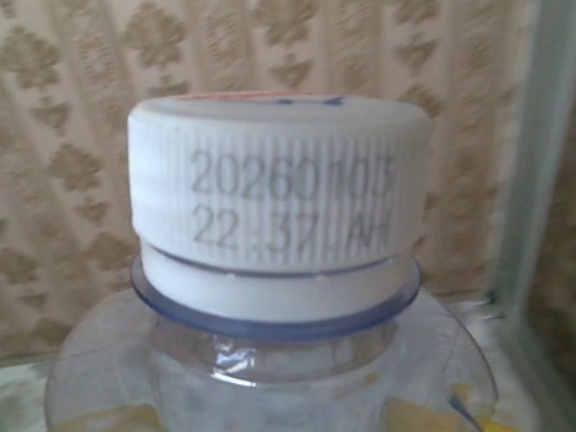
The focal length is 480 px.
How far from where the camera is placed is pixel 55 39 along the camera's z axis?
50.5 cm

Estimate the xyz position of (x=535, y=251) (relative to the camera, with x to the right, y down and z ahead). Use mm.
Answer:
(340, 49, 673)

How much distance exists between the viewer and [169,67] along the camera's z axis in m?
0.535

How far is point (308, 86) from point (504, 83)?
0.767 ft

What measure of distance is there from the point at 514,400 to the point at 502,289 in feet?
0.666

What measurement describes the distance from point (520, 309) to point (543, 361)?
99mm

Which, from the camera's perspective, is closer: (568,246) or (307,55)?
(307,55)

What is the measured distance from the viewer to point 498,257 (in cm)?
72.5

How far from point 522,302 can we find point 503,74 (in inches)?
13.55

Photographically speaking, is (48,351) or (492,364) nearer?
(492,364)

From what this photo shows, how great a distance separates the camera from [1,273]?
0.661 meters

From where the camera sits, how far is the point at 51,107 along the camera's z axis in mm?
543

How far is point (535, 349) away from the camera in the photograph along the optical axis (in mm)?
657

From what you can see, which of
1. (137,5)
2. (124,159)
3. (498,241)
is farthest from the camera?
(498,241)

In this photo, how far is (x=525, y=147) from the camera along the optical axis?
615 mm

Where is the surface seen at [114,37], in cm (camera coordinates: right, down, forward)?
(-18.8, -19.2, 51.1)

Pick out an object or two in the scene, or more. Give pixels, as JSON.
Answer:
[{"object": "clear plastic bottle", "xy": [269, 395]}]

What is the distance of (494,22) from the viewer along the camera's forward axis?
21.46 inches
